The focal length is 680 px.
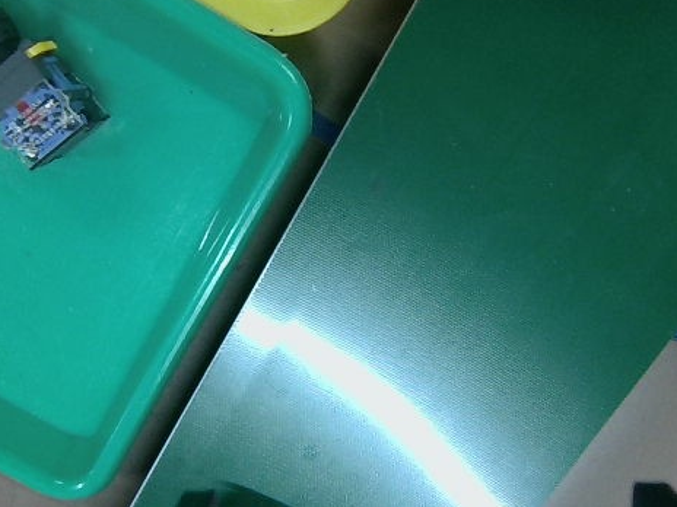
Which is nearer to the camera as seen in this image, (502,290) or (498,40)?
(498,40)

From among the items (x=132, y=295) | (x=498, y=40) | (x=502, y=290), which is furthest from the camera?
(x=132, y=295)

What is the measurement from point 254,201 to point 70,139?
81 millimetres

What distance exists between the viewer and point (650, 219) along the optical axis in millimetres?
245

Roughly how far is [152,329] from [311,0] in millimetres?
176

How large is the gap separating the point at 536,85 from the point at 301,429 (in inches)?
6.42

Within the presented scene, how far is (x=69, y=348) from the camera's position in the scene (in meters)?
0.348

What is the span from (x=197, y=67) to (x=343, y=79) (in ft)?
0.210

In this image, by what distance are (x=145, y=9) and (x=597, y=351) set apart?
22.8 cm

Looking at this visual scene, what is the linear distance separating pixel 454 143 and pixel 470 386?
0.097 metres

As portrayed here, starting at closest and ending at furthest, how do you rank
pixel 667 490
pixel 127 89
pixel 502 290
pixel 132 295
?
pixel 667 490 → pixel 502 290 → pixel 127 89 → pixel 132 295

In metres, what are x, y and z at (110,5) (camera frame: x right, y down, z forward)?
(-0.098, -0.107, 0.296)

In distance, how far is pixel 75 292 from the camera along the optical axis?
0.339m

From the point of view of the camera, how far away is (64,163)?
1.056ft

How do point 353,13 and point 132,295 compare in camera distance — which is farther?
point 132,295

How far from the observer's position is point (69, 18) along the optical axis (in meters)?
0.303

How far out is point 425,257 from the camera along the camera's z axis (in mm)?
256

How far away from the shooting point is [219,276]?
305mm

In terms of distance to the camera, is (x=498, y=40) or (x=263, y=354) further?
(x=263, y=354)

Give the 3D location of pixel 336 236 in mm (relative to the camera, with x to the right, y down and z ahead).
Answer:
(-1, -6, 256)

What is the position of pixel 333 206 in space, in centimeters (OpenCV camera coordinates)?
(-0.2, -1.8, 25.3)

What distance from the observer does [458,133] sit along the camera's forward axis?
24.3 centimetres

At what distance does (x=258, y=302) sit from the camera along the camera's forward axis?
26.5cm
